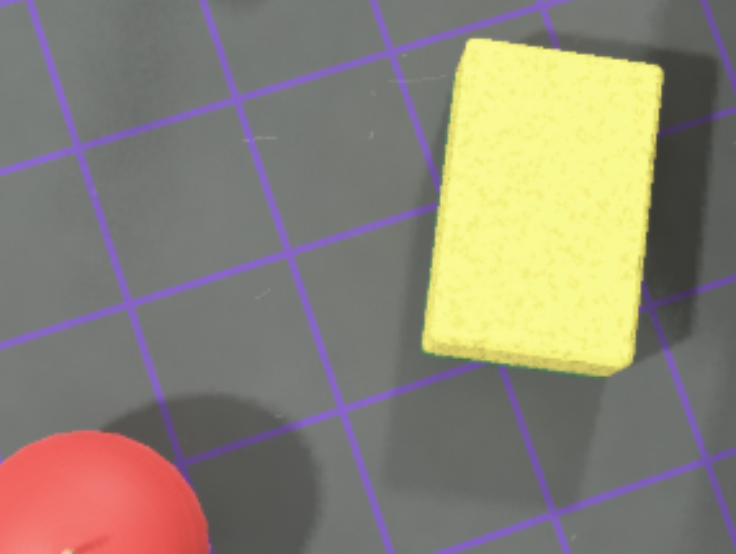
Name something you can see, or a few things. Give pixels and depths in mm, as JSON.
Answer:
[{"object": "sponge", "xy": [541, 210], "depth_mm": 439}]

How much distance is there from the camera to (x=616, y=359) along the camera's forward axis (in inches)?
17.05

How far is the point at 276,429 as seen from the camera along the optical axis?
457 mm

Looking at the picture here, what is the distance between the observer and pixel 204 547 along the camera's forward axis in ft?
1.35

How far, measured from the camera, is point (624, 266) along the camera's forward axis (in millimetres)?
438
